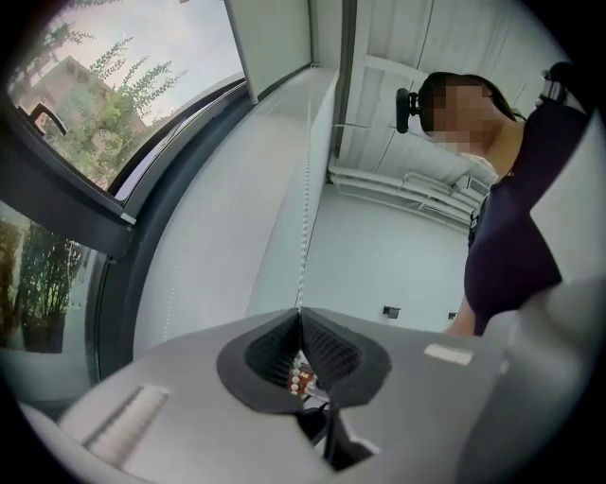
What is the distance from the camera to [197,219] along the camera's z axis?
223 millimetres

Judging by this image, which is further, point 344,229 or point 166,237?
point 344,229

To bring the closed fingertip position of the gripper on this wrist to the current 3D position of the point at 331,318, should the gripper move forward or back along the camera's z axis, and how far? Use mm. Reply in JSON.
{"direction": "back", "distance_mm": 24}

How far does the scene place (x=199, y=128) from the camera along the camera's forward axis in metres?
0.257

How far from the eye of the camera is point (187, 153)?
24.5 cm

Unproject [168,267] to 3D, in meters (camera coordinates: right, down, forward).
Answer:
(-0.230, 0.048, 0.197)

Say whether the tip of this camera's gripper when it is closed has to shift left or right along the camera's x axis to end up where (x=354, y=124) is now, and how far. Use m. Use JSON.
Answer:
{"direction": "right", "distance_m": 0.574}

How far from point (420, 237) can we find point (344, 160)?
62.57 inches

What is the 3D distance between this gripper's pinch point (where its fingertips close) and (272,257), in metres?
0.125

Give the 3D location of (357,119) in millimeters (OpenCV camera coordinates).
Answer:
(620, -1282, 1189)

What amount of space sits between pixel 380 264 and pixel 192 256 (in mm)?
1929

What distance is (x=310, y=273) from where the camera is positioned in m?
1.696

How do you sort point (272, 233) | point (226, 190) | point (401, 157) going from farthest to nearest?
point (401, 157) > point (226, 190) > point (272, 233)

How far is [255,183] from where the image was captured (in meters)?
0.238

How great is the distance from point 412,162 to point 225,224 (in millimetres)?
2343

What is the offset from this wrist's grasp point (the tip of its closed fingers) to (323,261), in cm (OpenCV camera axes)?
(29.2, 21.3, 162.4)

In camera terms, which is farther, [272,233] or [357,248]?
[357,248]

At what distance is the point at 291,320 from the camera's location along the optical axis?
9.4cm

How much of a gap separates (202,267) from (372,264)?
6.102ft

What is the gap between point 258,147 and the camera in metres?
0.277

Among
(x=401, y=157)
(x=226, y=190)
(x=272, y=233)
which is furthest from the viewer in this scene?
(x=401, y=157)

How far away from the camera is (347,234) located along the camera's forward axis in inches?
72.10

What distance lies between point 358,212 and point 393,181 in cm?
63.0

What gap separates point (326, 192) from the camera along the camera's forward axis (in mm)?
2077

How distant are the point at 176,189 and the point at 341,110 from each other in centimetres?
173.6

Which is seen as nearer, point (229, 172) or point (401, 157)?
point (229, 172)

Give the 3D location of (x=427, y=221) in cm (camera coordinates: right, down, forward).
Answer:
(205.8, -29.2, 182.8)
